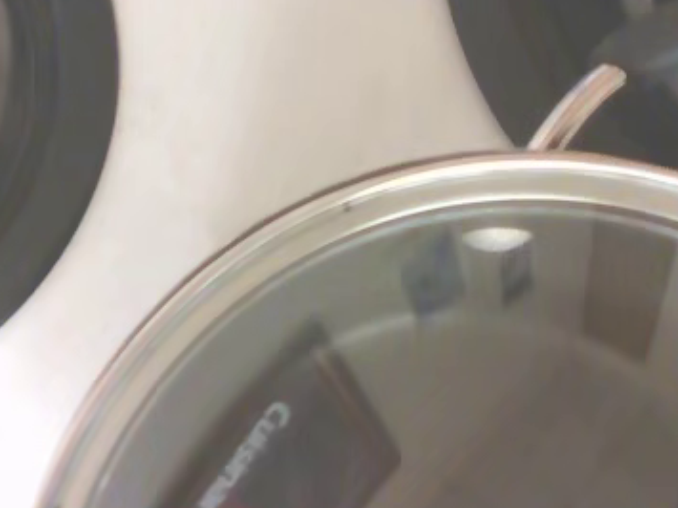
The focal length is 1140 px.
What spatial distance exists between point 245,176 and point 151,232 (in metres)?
0.03

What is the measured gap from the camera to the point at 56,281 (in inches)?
12.42

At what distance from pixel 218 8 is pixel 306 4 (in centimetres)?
2.6

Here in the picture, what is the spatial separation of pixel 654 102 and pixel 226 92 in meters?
0.12

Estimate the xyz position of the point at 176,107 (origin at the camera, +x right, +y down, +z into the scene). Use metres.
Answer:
(-0.046, -0.042, 0.325)

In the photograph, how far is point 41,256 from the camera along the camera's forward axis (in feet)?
1.03

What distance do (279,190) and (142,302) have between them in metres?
0.05

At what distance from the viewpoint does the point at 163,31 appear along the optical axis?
1.078 ft

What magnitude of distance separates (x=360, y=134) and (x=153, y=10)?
7.0 cm

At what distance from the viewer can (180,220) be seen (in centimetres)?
32.0

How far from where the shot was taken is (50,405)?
0.31 meters

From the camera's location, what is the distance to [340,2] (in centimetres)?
33.3

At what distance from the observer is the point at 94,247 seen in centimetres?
31.7

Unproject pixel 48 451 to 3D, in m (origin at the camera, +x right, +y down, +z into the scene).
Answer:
(-0.079, 0.054, 0.309)

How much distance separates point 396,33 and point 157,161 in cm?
7.9

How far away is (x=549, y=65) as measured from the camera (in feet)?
1.06

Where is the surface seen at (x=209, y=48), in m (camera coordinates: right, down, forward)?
(-0.038, -0.059, 0.329)

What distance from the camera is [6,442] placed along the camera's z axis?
12.13 inches
